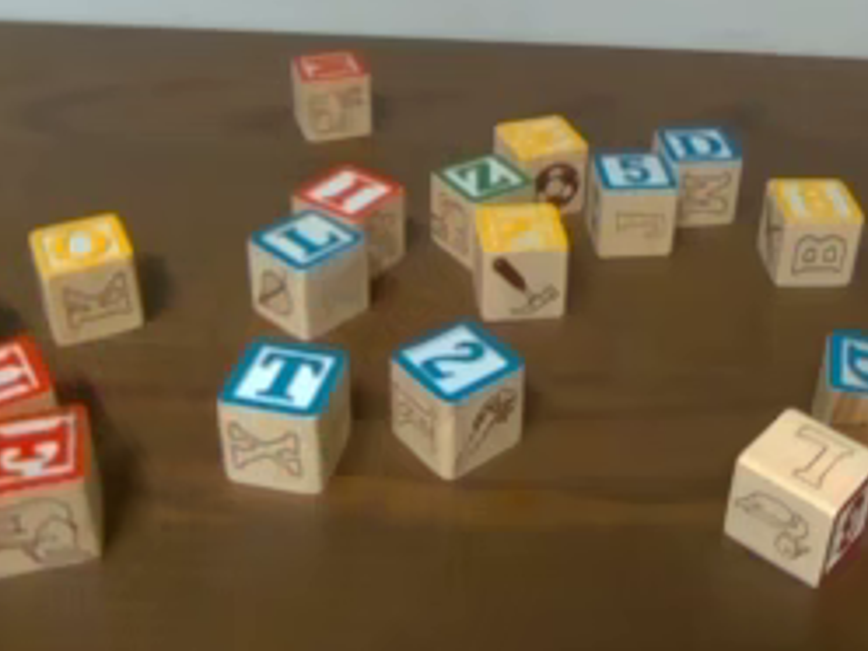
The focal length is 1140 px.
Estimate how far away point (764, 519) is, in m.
0.313
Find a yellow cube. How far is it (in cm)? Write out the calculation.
Pixel: (82, 250)
Edge pixels: (75, 223), (101, 332)
Apparent size = sqrt((101 - 75)^2 + (332 - 223)^2) = 112 px
True size: about 3.8 cm
Depth = focal length * true size / apparent size = 1140 * 3.8 / 112 = 38.7 cm
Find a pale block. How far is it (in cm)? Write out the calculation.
Pixel: (806, 474)
Edge pixels: (767, 558), (834, 431)
Apparent size = sqrt((834 - 767)^2 + (558 - 431)^2) = 144 px
True size: about 4.0 cm
Depth = focal length * true size / apparent size = 1140 * 4.0 / 144 = 31.7 cm
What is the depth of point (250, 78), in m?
0.571
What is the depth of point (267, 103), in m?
0.548
